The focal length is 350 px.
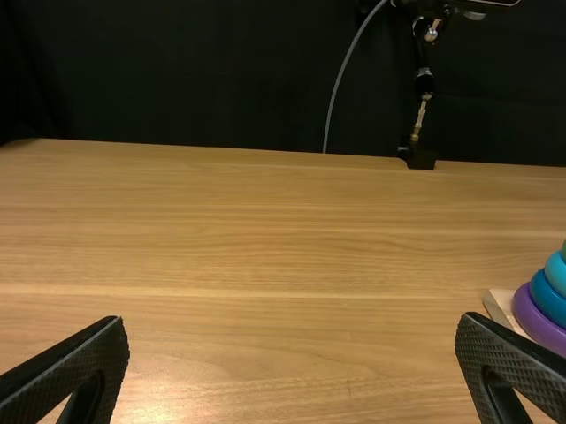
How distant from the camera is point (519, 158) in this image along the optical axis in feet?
2.493

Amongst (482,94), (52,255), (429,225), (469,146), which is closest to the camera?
(52,255)

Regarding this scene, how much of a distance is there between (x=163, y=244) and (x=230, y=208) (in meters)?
0.100

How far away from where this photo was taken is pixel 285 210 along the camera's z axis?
1.431 feet

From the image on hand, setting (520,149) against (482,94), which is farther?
(520,149)

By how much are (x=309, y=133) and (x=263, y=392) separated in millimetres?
567

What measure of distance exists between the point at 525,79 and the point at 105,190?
78.0 cm

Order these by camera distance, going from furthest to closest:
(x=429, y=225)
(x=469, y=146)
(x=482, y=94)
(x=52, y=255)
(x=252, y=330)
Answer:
(x=469, y=146), (x=482, y=94), (x=429, y=225), (x=52, y=255), (x=252, y=330)

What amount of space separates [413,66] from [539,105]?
0.290 m

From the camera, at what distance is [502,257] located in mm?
384

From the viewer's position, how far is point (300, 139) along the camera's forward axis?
2.375 ft

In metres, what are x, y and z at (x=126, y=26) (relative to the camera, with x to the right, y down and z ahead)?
(-0.283, -0.326, 0.605)

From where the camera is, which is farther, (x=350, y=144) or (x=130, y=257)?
(x=350, y=144)

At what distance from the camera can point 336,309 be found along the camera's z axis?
299 millimetres

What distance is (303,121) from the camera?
2.312 ft

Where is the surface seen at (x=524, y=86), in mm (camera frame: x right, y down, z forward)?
(476, -248, 682)

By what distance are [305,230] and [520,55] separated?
1.939ft

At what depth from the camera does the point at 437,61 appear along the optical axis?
2.157 feet

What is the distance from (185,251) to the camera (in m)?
0.352

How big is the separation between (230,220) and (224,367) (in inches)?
7.65

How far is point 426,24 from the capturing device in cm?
48.3

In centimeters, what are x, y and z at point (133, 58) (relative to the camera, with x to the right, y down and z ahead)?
(-28.2, -28.0, 63.2)

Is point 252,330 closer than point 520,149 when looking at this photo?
Yes
